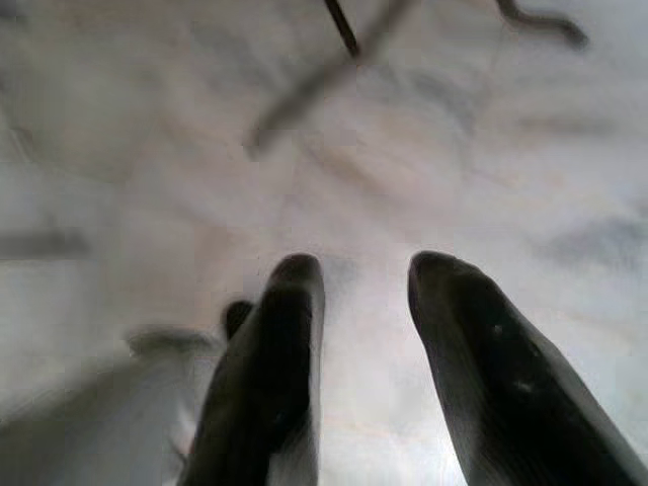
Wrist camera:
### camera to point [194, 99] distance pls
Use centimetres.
Around 81.9 cm.

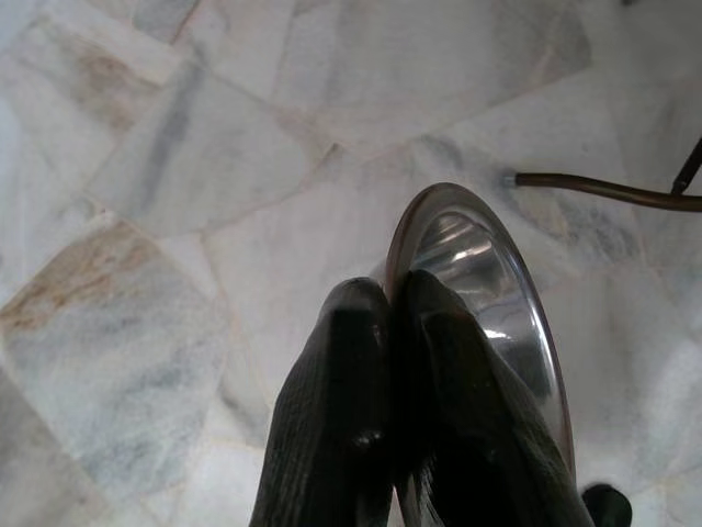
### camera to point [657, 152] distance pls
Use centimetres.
Around 80.8 cm.

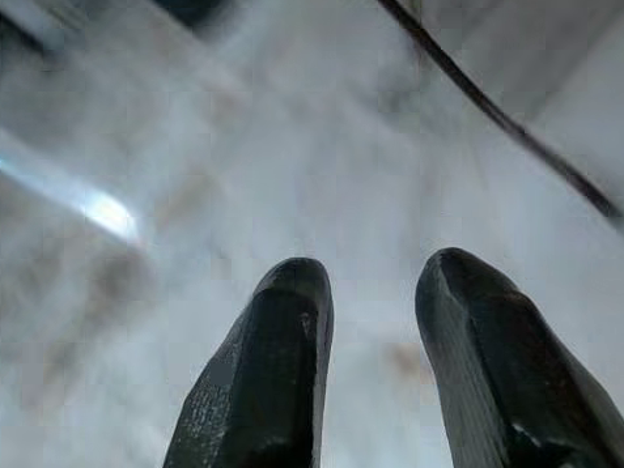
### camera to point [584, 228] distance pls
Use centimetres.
Around 82.6 cm.

